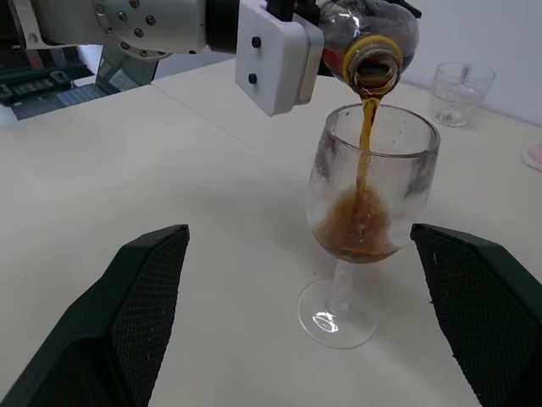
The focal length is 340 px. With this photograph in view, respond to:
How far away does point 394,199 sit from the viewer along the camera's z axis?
0.174 m

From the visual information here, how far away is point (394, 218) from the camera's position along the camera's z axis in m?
0.182

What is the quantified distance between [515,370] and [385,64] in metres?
0.156

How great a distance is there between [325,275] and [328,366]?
0.087 metres

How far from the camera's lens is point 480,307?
0.071 meters

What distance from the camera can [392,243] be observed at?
19.4 cm

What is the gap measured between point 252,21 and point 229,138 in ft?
1.216

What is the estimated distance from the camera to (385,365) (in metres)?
0.259

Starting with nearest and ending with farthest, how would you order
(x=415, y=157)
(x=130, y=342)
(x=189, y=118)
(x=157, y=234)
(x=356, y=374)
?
(x=130, y=342)
(x=157, y=234)
(x=415, y=157)
(x=356, y=374)
(x=189, y=118)

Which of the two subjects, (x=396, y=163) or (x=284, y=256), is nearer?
(x=396, y=163)

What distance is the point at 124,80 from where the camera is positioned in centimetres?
97.0

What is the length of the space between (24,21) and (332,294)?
0.975ft

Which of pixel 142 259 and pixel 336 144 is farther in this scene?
pixel 336 144

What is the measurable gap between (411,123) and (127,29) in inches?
7.14

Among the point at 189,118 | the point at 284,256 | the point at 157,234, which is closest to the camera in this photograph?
the point at 157,234

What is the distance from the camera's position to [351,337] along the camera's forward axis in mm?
277

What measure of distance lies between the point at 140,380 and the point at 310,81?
0.162 metres

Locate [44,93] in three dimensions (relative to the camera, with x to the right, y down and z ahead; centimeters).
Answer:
(-63.0, -30.7, 93.1)

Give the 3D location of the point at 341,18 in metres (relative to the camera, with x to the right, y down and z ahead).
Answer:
(0.039, -0.096, 0.173)

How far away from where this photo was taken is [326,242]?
20.3 cm

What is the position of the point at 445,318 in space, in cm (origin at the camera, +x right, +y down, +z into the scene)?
(4.6, 3.0, 8.4)

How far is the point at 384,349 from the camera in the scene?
26.9 centimetres
